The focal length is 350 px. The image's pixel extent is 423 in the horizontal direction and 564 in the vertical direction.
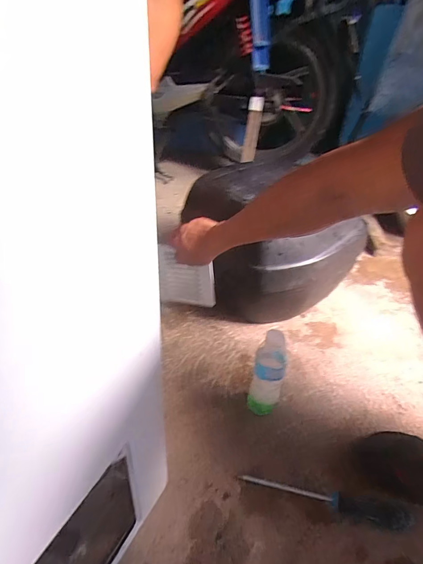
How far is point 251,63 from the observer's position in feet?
3.996

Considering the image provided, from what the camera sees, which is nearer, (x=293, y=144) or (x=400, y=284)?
(x=400, y=284)

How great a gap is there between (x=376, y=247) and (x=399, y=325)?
1.232 ft

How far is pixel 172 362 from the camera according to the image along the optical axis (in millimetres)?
738

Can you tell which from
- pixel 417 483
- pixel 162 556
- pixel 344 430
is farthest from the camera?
pixel 344 430

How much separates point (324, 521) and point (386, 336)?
46.1 centimetres

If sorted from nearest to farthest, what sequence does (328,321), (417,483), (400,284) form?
(417,483), (328,321), (400,284)

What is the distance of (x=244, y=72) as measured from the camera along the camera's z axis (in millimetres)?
1296

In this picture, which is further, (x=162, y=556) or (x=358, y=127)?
(x=358, y=127)

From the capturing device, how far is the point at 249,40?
4.254 ft

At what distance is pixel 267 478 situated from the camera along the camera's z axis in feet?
1.836

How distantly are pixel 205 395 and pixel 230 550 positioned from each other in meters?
0.253

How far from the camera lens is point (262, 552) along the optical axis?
481 millimetres

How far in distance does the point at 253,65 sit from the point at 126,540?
1.360 m

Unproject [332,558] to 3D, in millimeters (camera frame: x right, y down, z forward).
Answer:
(166, 379, 478)

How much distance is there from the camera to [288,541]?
49.1 cm

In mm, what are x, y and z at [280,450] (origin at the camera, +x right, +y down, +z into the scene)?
(119, 290, 597)

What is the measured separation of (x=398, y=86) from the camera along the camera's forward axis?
143.7cm

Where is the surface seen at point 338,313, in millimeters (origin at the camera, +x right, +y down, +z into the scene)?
(325, 79, 892)

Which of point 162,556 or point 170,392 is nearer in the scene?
point 162,556

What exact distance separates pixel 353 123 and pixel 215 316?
4.089ft

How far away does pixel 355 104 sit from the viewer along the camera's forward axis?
1.520 meters

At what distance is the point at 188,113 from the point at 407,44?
0.873 meters
